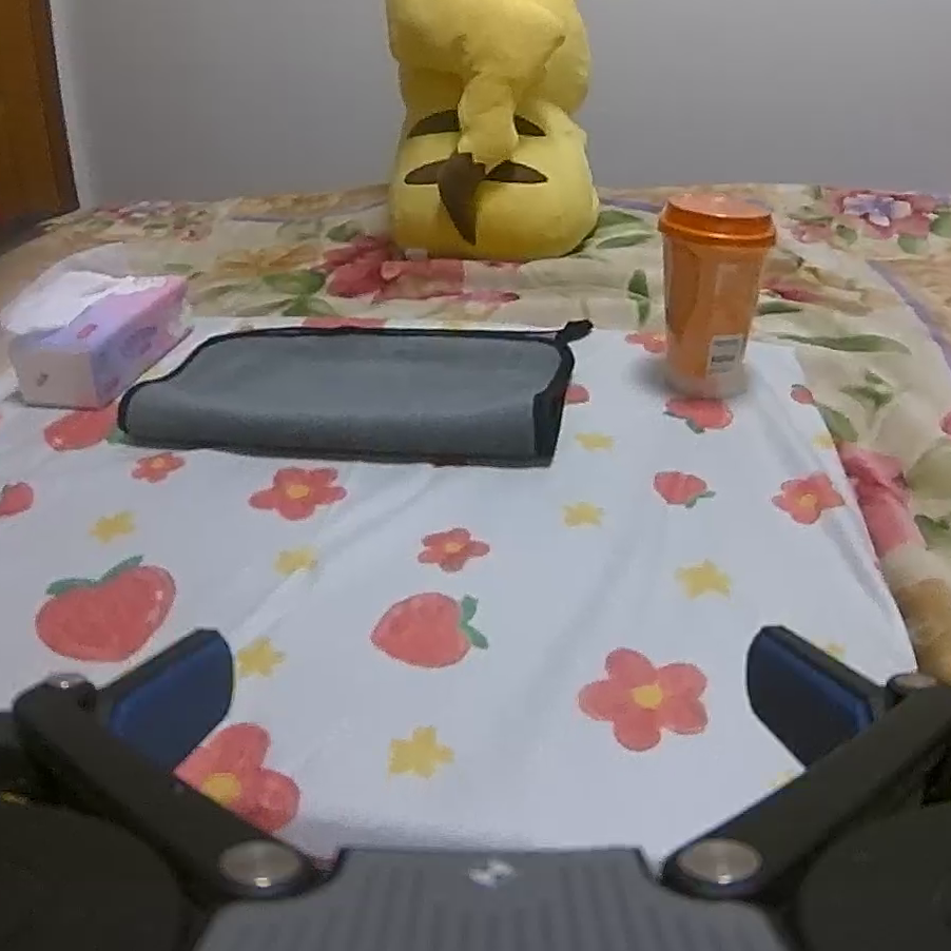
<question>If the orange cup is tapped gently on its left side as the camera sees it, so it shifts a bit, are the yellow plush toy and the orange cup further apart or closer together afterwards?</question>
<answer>Further apart.</answer>
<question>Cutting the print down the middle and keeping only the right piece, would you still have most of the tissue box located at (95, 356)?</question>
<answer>No.</answer>
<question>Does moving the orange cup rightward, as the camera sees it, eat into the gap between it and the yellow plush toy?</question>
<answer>No.</answer>
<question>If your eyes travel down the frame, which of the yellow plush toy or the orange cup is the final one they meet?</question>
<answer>The orange cup.</answer>
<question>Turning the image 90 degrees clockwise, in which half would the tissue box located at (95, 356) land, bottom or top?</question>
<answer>Top.</answer>
